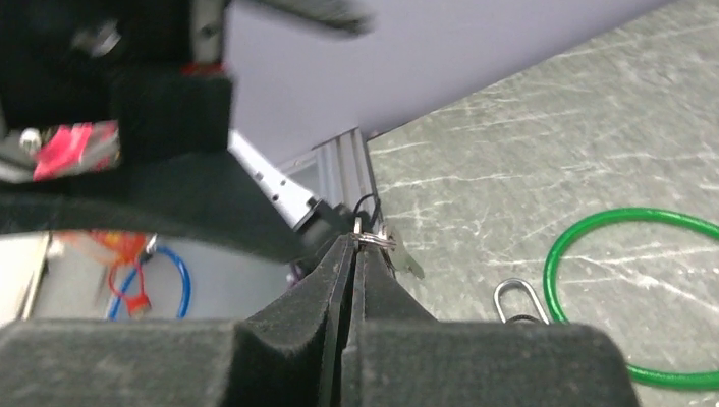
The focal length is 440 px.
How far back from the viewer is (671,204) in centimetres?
47.4

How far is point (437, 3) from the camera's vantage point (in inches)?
25.15

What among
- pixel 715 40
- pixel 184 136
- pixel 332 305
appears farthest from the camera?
pixel 715 40

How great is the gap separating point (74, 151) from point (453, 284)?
1.173 metres

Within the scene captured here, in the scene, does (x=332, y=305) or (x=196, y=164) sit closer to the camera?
(x=332, y=305)

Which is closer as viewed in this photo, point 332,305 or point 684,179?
point 332,305

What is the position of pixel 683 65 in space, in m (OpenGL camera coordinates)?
(0.435, 0.185, -0.566)

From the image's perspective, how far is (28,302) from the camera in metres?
2.509

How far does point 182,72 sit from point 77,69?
0.037m

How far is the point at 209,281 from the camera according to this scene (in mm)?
735

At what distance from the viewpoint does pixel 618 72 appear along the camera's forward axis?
610mm

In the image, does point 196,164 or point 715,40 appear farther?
point 715,40

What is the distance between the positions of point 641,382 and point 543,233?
18.4 centimetres

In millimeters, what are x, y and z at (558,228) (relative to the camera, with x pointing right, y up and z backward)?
(238, -30, -519)

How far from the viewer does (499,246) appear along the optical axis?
1.774 ft

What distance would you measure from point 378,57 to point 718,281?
522 millimetres

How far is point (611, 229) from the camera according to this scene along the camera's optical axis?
48.9cm

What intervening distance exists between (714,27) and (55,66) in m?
0.757

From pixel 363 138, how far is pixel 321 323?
2.334 feet

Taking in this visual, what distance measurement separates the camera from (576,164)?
0.556 m

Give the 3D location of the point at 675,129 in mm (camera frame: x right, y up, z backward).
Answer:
(388, 90, -521)

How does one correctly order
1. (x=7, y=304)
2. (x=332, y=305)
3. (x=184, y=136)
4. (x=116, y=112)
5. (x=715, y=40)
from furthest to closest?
(x=7, y=304), (x=715, y=40), (x=184, y=136), (x=116, y=112), (x=332, y=305)

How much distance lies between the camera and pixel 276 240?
0.575 feet
